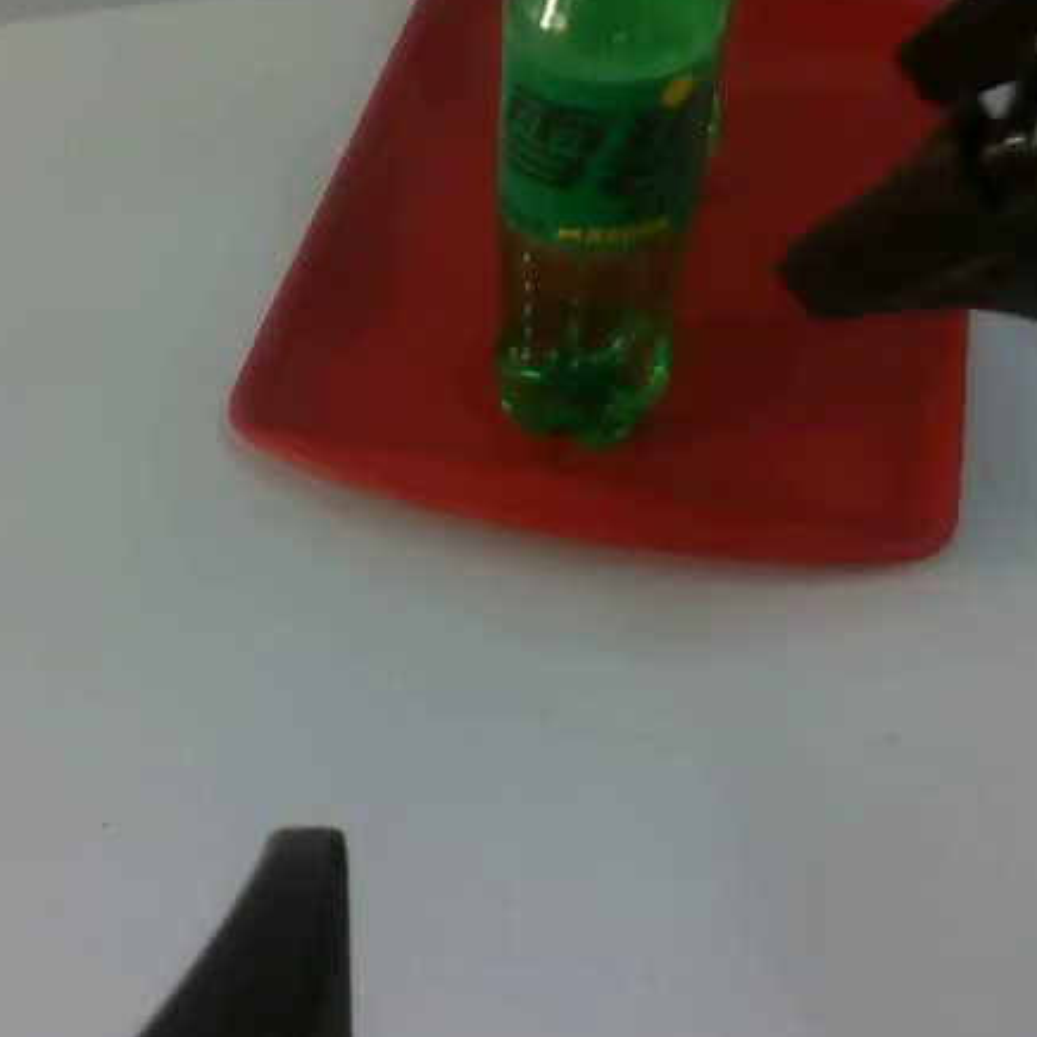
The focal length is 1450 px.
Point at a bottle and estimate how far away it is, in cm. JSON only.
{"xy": [614, 10], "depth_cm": 40.1}
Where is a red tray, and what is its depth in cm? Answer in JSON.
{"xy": [800, 441], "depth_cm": 52.2}
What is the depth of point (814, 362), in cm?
54.6
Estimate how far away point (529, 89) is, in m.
0.415
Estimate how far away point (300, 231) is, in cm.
61.2
